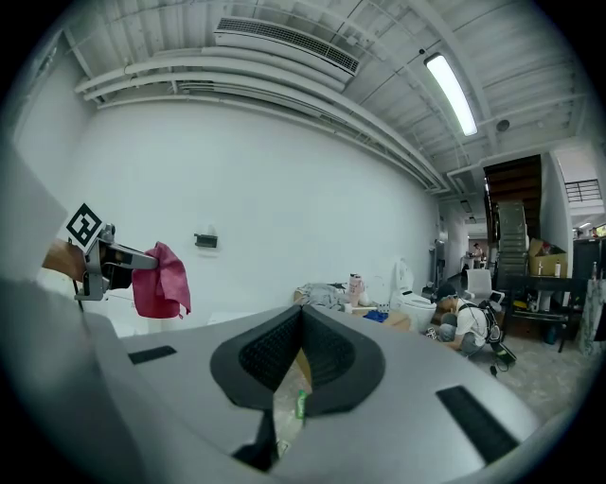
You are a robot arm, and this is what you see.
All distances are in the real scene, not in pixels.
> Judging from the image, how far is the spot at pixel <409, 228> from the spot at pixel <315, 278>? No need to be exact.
194cm.
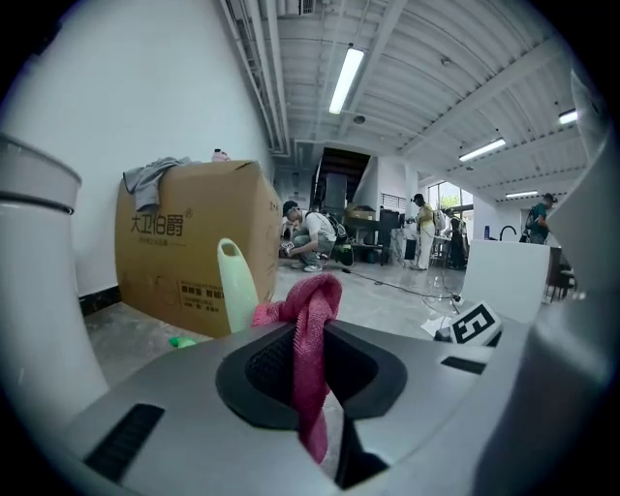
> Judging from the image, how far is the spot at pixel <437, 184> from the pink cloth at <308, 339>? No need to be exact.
562cm.
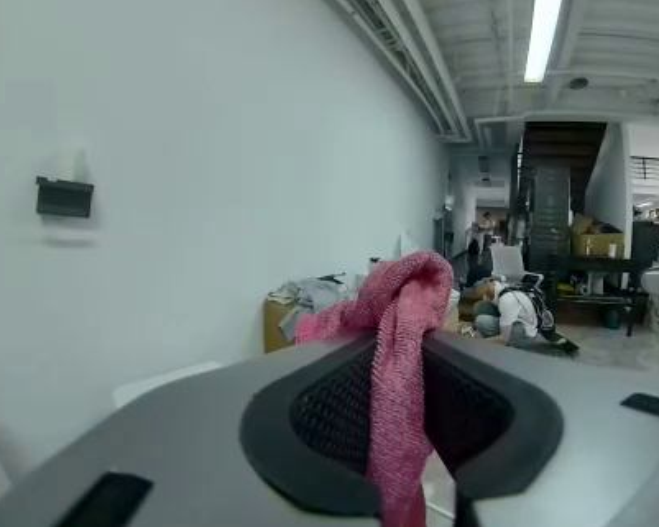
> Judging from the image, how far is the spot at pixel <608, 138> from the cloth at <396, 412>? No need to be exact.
459cm.
